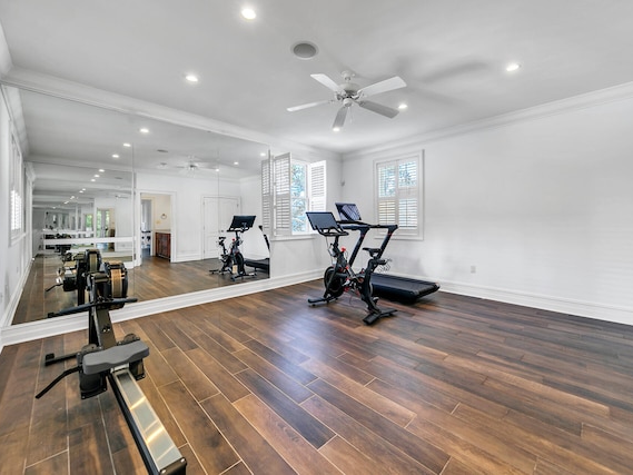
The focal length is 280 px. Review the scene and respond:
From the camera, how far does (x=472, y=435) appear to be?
1.64 m

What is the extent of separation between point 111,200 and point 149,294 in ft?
4.63

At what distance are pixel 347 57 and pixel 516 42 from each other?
62.4 inches

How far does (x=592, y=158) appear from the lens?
3.53 m

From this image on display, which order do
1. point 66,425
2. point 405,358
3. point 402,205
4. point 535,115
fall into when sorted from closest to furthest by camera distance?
point 66,425 → point 405,358 → point 535,115 → point 402,205

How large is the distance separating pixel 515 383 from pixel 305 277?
4.31m

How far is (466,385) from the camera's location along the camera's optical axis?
2.14 metres

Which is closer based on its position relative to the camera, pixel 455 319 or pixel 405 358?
pixel 405 358

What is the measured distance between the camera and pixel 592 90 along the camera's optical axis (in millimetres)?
3401

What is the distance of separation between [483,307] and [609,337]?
1.32m

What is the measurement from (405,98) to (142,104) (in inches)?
139

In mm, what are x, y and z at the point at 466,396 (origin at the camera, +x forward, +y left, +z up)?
(2008, -1109, -1173)

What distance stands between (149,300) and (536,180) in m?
5.82

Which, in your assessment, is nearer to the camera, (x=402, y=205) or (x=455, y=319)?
(x=455, y=319)

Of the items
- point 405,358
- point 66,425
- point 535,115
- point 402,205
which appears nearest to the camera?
point 66,425

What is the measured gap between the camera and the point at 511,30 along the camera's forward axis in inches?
93.7

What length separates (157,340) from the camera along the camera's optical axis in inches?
121

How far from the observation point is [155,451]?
1133 mm

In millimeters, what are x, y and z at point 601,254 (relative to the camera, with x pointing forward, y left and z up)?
(3478, -3718, -219)

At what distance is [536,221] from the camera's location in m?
3.98

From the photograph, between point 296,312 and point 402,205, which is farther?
point 402,205

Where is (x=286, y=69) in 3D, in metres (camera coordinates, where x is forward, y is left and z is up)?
(3.03, 0.32, 1.82)

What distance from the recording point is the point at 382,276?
5386 millimetres
